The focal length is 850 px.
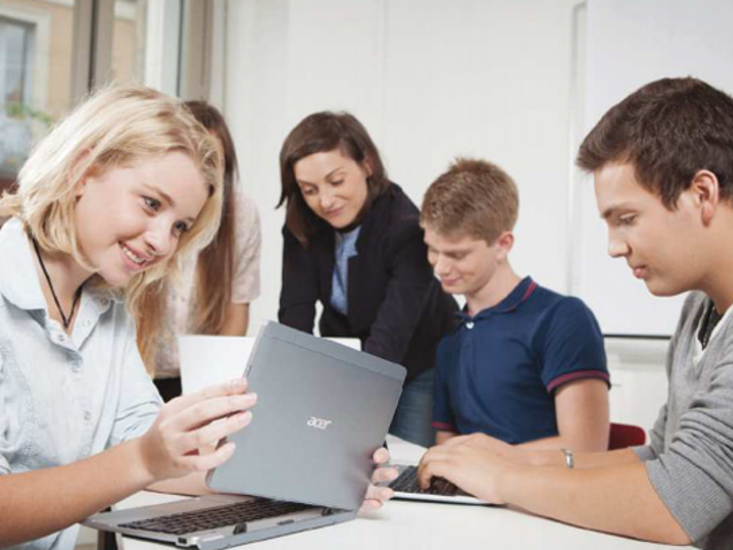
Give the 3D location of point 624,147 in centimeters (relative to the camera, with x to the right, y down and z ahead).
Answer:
(35, -17, 116)

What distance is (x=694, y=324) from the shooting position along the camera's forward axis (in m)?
1.26

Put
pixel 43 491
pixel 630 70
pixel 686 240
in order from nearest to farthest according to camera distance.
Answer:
pixel 43 491, pixel 686 240, pixel 630 70

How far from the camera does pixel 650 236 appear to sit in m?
1.14

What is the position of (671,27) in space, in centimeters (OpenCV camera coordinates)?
(102, -83, 287)

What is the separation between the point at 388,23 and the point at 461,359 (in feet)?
6.52

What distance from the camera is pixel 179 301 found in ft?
7.04

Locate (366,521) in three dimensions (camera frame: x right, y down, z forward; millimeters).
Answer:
(0, 301, 1044)

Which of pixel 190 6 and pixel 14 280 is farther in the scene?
pixel 190 6

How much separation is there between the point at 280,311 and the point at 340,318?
16 centimetres

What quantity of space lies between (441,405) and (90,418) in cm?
105

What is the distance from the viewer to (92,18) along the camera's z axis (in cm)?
329

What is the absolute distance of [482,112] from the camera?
3.45m

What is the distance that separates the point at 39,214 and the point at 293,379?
464 millimetres

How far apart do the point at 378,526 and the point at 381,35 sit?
9.23ft

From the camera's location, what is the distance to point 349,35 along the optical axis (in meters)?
3.50

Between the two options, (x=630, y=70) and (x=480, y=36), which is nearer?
(x=630, y=70)

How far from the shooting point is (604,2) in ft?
9.88

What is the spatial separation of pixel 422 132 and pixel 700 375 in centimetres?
249

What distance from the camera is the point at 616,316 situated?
2921mm

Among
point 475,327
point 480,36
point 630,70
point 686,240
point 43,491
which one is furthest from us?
point 480,36

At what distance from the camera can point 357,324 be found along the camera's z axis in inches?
87.7

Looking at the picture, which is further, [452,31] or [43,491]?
[452,31]
